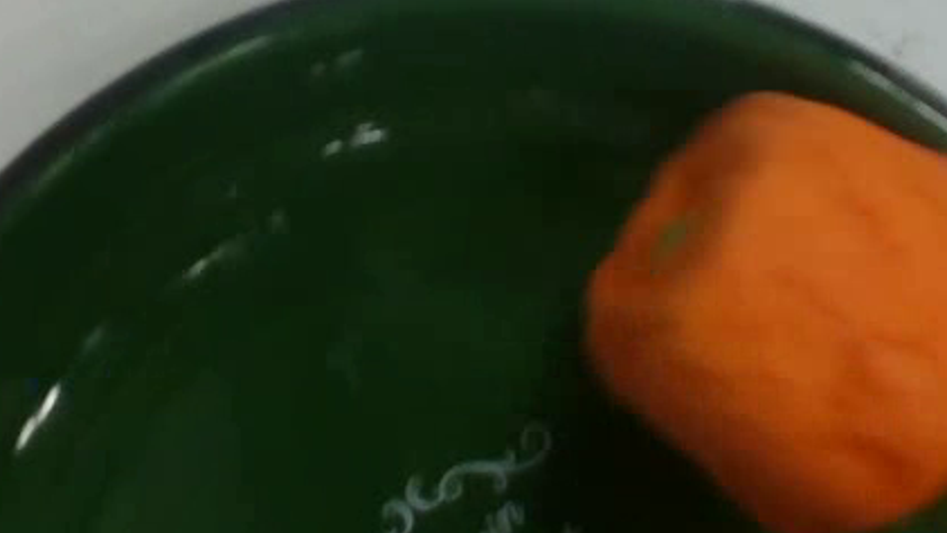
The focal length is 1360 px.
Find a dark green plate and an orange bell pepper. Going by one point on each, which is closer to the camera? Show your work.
Dark green plate: pixel (100, 513), depth ≈ 23.3 cm
Orange bell pepper: pixel (828, 311), depth ≈ 17.8 cm
Depths: 17.8 < 23.3
Closer: orange bell pepper
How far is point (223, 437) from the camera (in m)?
0.236
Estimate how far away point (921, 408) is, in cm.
17.9
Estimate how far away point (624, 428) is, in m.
0.235
